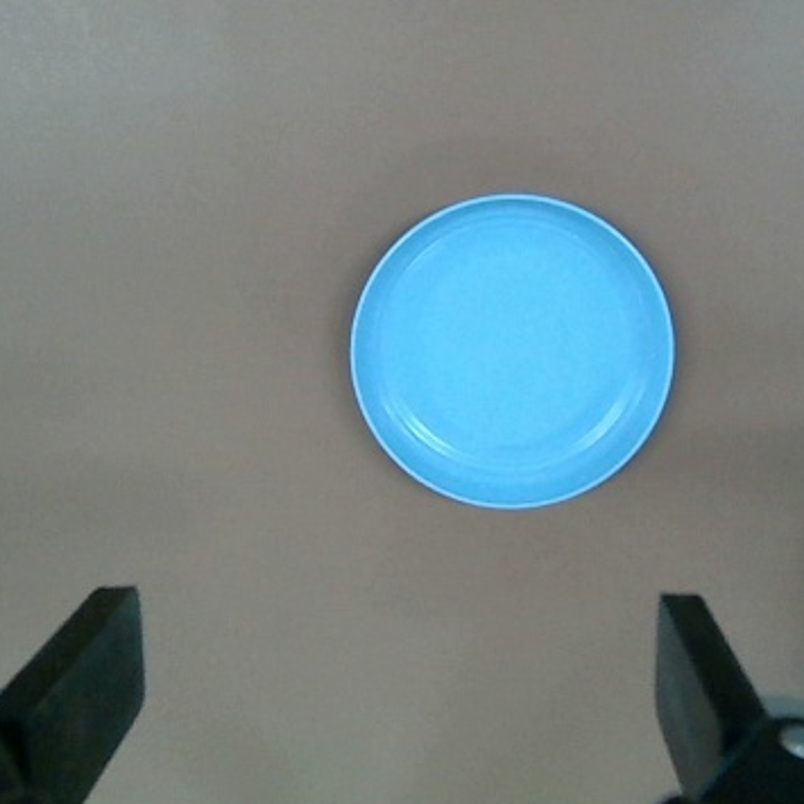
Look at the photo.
- hand lateral shift for the blue plate at (512,349): 4.5 centimeters right
- the blue plate at (512,349) along-axis distance ahead of gripper: 39.2 centimeters
